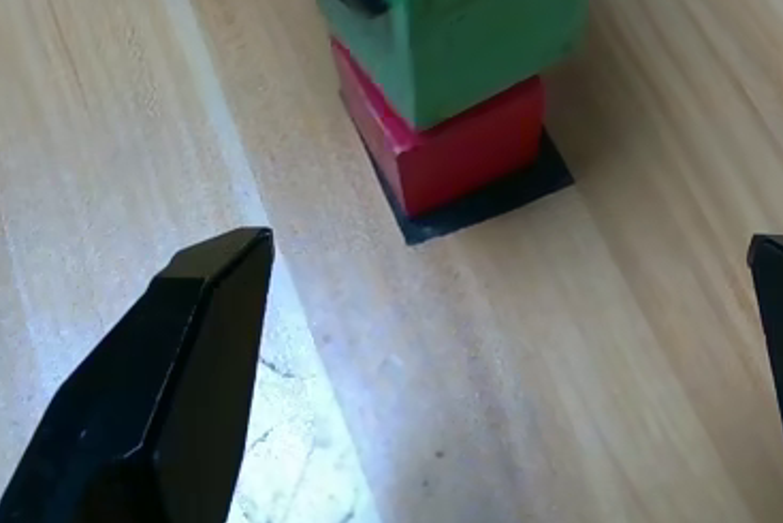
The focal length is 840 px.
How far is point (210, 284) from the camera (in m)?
0.101
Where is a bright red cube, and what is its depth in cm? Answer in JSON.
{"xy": [457, 148], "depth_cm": 20.8}
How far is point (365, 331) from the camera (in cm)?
21.5
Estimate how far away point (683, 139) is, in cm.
23.0
